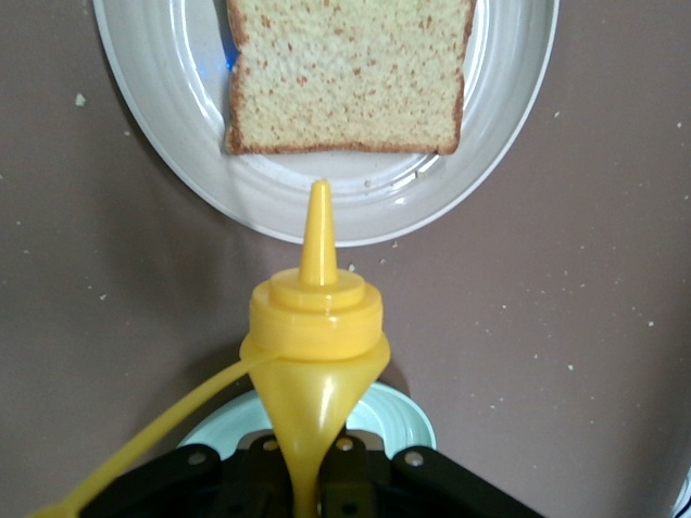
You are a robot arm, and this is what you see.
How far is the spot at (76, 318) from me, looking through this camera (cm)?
About 21.5 cm

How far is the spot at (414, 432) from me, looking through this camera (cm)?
About 30.8 cm

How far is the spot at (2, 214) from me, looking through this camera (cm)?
About 18.7 cm

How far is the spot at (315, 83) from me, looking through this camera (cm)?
About 18.6 cm

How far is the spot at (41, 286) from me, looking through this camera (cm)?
About 20.4 cm

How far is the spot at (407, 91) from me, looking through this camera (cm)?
About 19.9 cm

